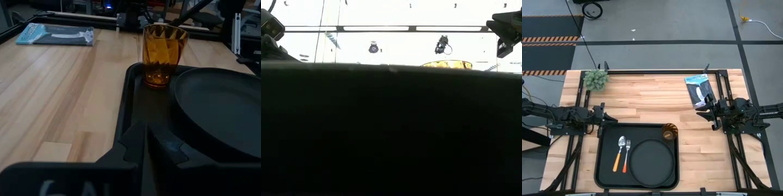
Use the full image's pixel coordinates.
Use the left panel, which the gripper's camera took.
Which direction, left or right, aligns the end effector with the cup at [164, 54]? Right.
how much further forward from the jaw tips to the cup at [164, 54]
Use millimeters. A rough figure will do. Approx. 258 millimetres.
Would the hand remain short of the plate at [239, 109] following a 100 millimetres forward move along its axis? Return a boolean. True
I'm aiming for the plate at [239, 109]: left or right from here? Right.
